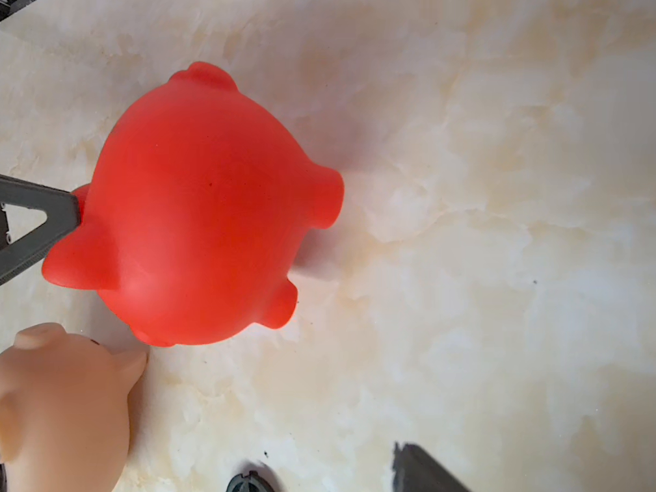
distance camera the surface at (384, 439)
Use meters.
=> The surface at (384, 439) is at a depth of 0.223 meters.
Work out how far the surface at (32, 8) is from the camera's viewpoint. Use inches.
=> The surface at (32, 8) sits 18.0 inches from the camera.
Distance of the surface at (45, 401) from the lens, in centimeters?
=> The distance from the camera to the surface at (45, 401) is 22.7 centimeters.
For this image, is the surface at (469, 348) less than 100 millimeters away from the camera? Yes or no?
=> no
